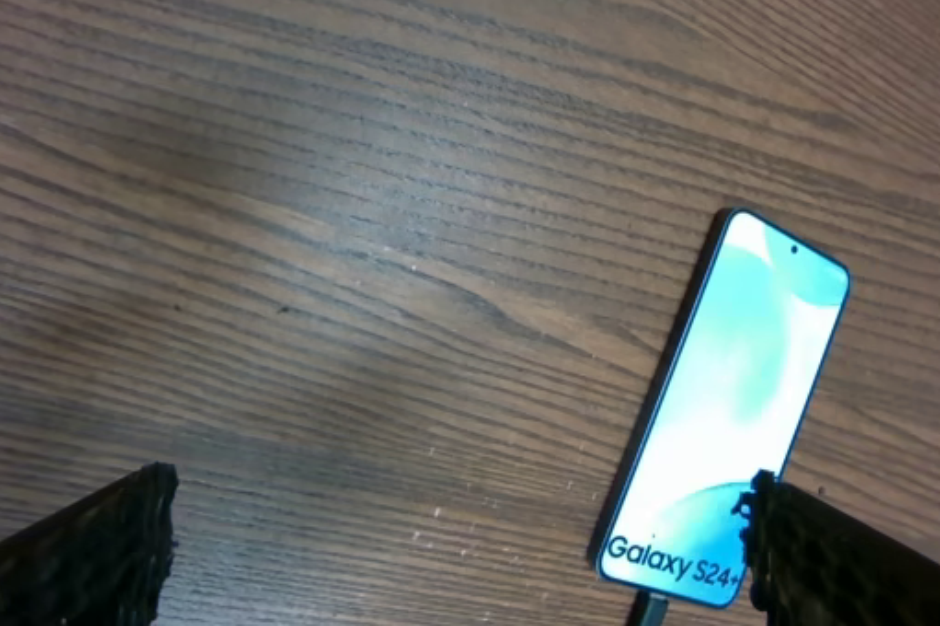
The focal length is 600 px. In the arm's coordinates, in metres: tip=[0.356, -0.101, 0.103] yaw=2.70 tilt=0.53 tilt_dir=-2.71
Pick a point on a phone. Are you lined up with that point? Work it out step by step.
Phone: pixel (768, 291)
Spot straight below the gripper: (348, 377)
Error right in the image ≈ 0.169 m
Error up in the image ≈ 0.028 m
Image right, in the arm's axes = (cos(yaw), sin(yaw)) = (cos(2.70), sin(2.70)) = (-0.904, 0.427)
Image up, in the arm's axes = (-sin(yaw), cos(yaw)) = (-0.427, -0.904)
Move = error right × image right + error up × image up = 0.169 × (-0.904, 0.427) + 0.028 × (-0.427, -0.904) = (-0.165, 0.047) m
New position = tip + move = (0.356, -0.101) + (-0.165, 0.047) = (0.191, -0.054) m
Length of the move = √((-0.165)² + 0.047²) = 0.172 m
Lined up (within 0.02 m)? 0.172 ≥ 0.02, so no
